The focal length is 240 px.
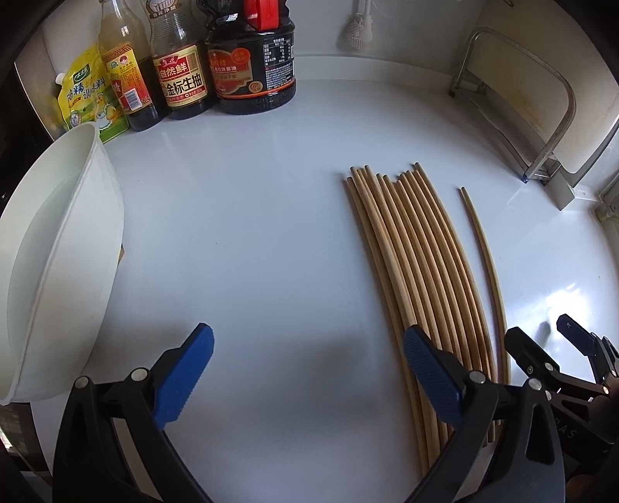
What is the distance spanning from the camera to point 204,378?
0.397 ft

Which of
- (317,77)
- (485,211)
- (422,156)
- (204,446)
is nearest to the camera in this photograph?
(204,446)

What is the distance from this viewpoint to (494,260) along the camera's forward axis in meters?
0.158

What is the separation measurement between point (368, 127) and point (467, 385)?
0.806 feet

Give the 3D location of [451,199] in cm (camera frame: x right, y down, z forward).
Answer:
(13.0, -5.5, 18.3)

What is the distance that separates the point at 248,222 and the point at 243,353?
91 millimetres

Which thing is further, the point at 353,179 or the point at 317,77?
the point at 317,77

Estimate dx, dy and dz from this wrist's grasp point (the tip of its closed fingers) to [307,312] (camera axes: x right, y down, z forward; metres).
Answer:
(-0.001, -0.003, 0.010)

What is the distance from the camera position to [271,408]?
11.6cm

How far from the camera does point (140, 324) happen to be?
0.132m

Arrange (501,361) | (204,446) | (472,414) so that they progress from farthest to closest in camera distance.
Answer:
(501,361)
(204,446)
(472,414)

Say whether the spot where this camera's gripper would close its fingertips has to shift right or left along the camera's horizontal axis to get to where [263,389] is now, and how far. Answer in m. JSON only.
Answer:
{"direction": "left", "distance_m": 0.026}

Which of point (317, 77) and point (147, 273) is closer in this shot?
point (147, 273)

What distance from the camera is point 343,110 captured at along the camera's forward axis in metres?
0.236

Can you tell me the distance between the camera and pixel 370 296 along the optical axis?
14.6cm

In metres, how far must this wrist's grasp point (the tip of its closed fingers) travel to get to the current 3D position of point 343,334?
0.024

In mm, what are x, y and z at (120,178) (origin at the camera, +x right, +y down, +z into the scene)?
(-214, -92, 195)

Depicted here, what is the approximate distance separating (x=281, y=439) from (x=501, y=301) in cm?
18.3

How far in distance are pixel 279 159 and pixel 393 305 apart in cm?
15.3

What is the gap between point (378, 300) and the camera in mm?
145

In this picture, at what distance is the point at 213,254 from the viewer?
0.511 feet

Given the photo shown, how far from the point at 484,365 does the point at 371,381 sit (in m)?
0.086

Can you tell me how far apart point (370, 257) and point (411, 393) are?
0.094m

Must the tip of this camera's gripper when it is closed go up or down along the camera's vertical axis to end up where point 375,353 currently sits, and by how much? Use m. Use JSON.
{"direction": "down", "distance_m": 0.022}

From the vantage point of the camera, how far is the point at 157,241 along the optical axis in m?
0.160

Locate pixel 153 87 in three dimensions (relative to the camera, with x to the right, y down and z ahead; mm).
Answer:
(-198, -219, 192)

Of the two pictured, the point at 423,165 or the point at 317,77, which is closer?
the point at 423,165
